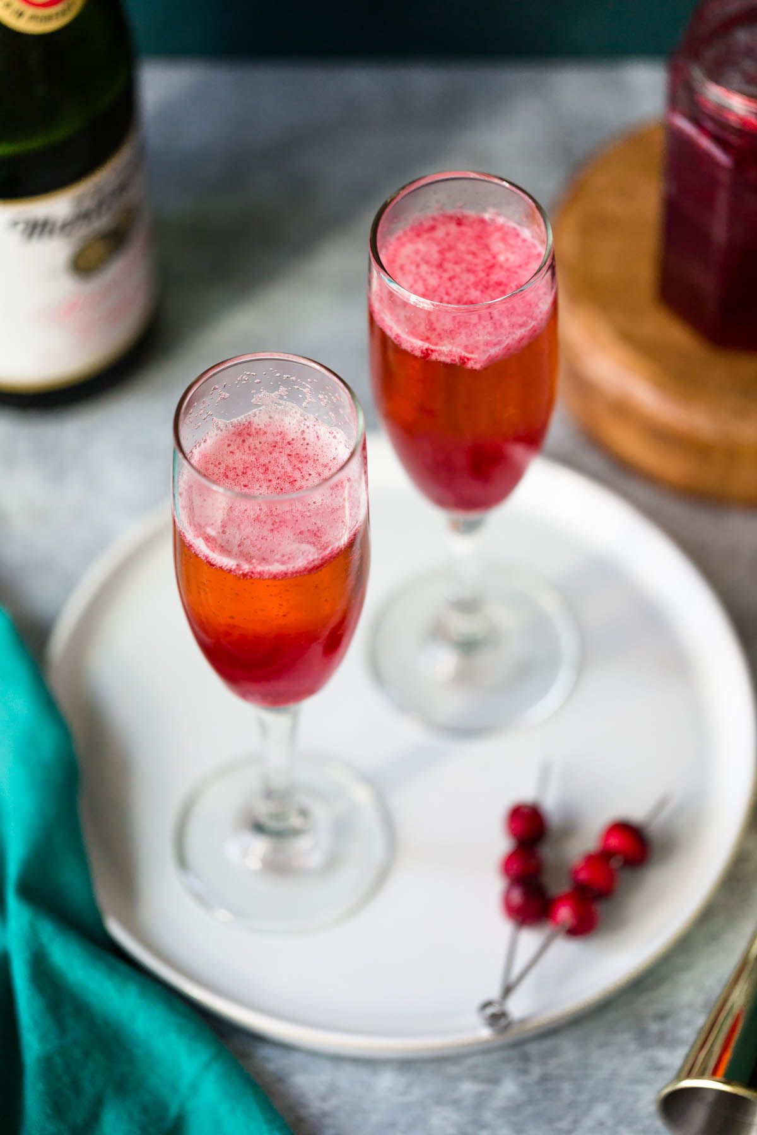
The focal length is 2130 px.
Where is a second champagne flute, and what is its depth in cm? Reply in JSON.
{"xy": [274, 631], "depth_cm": 60.4}
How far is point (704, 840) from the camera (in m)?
0.712
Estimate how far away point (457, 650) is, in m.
0.791
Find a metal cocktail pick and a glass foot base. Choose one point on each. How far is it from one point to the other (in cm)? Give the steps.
Metal cocktail pick: pixel (496, 1004), depth ≈ 66.5 cm
Glass foot base: pixel (285, 862), depth ≈ 72.2 cm
Gap across the image ≈ 7.8 cm
Depth gap = 72.2 − 66.5 = 5.7 cm
Distance = √(gap across the image² + depth gap²) = √(7.8² + 5.7²) = 9.7 cm
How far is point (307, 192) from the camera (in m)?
0.936
